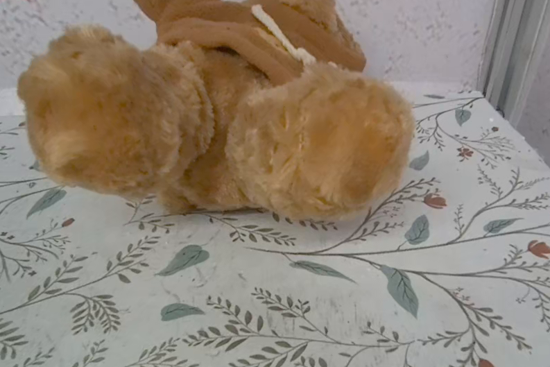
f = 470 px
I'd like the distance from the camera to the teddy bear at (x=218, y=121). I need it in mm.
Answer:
268 mm.
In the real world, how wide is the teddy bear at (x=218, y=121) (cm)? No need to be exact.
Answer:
18 cm.
